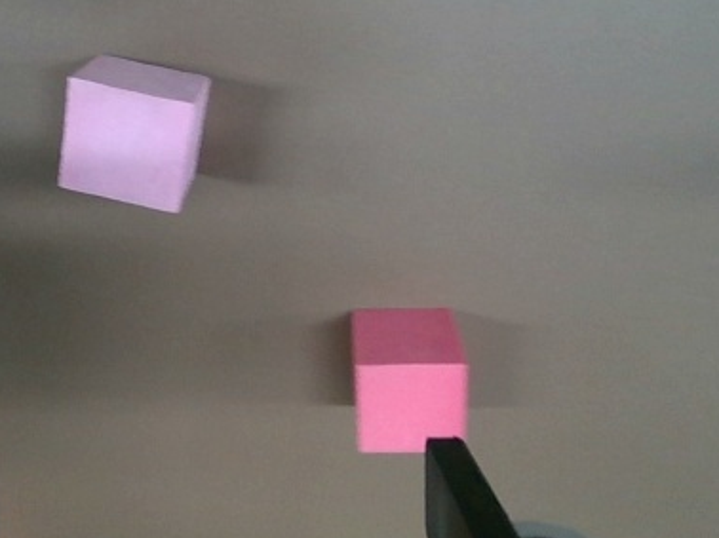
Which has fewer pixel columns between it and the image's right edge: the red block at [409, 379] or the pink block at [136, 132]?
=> the red block
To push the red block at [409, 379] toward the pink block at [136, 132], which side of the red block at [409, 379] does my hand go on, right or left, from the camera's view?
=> right
